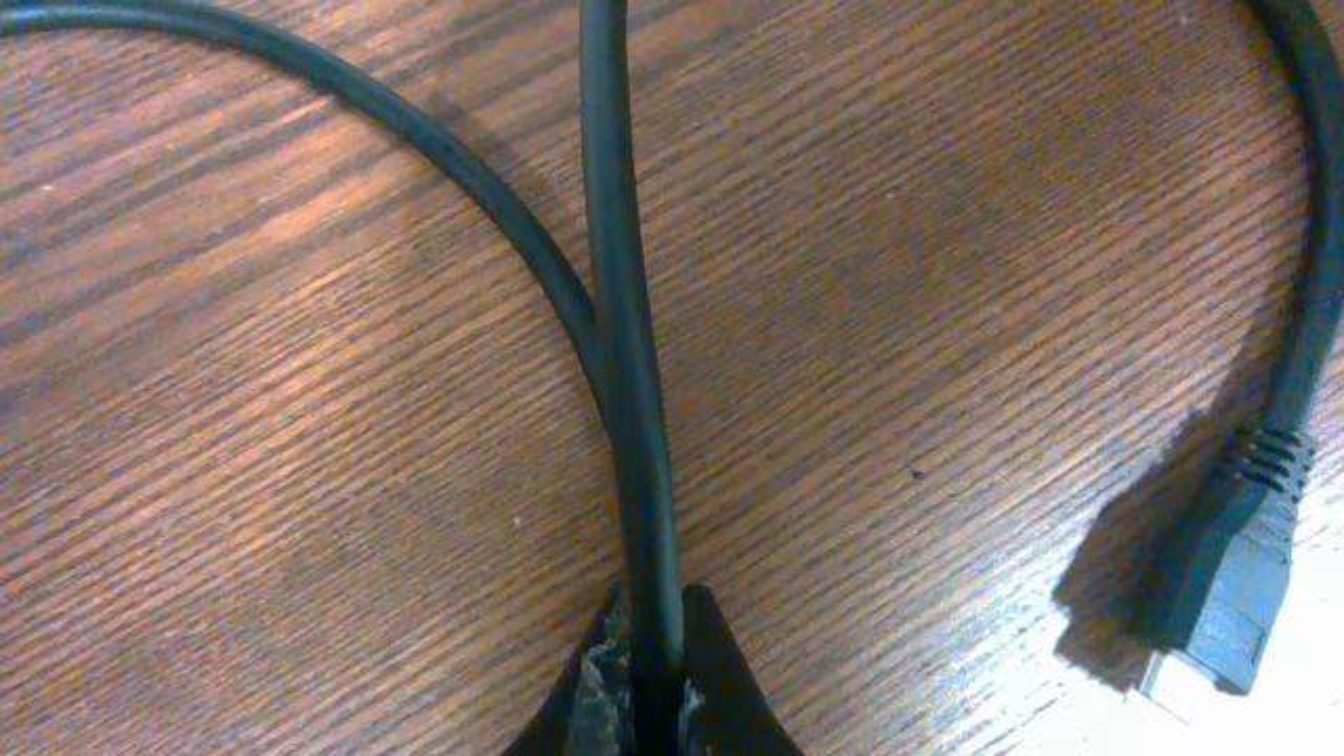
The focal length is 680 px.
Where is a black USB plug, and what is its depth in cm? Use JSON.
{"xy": [1221, 576], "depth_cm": 9.4}
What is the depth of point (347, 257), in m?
0.109
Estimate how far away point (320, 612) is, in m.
0.099
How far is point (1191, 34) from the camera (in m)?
0.119
